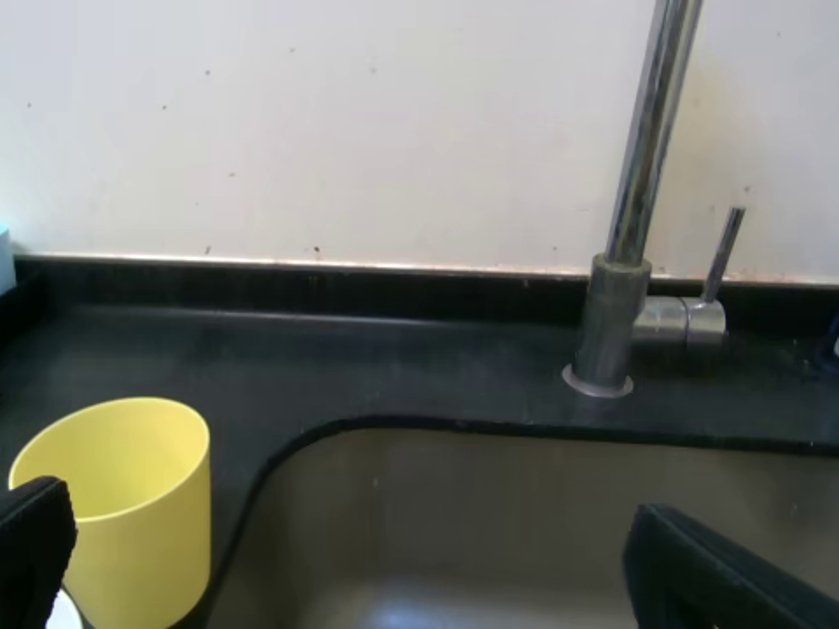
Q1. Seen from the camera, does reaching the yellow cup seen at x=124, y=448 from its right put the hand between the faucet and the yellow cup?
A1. yes

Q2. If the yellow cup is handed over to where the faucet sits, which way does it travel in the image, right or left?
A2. right

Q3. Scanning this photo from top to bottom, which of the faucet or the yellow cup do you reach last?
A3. the yellow cup

